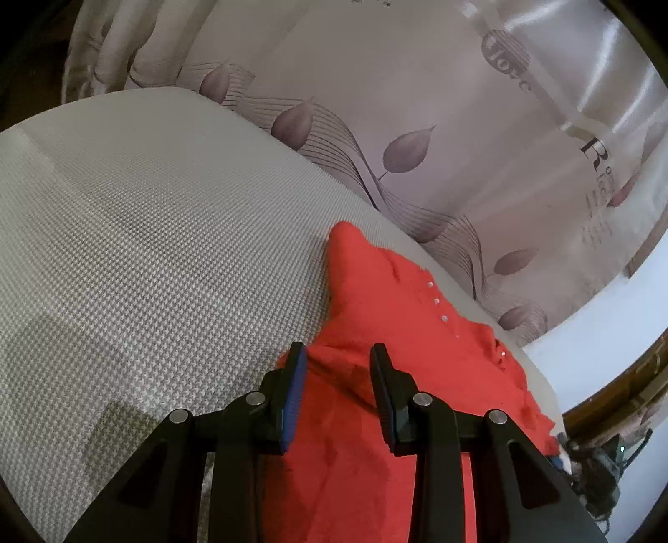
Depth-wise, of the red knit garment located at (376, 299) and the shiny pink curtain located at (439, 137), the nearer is the red knit garment.
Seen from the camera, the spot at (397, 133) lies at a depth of 29.5 centimetres.
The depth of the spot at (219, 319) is 12.3 centimetres.
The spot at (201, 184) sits 17.3 centimetres from the camera.
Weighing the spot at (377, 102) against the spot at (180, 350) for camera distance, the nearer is the spot at (180, 350).
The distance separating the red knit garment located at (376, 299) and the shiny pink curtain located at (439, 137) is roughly 25.8 centimetres.
